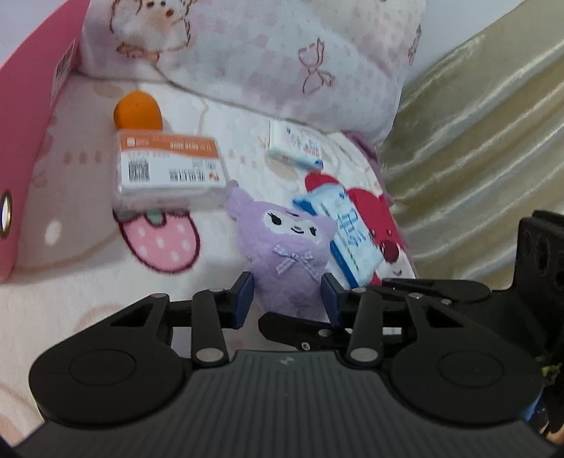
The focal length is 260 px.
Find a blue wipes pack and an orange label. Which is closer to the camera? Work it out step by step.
Blue wipes pack: at (349, 233), depth ~ 29.0 cm
Orange label: at (169, 166), depth ~ 17.2 cm
Comparison: 17.2 < 29.0
Closer: orange label
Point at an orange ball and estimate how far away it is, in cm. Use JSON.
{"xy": [138, 111], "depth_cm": 17.1}
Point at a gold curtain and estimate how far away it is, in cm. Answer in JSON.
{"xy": [476, 141], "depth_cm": 58.5}
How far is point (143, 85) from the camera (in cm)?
21.7
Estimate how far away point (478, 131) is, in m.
0.58
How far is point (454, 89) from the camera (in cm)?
59.7
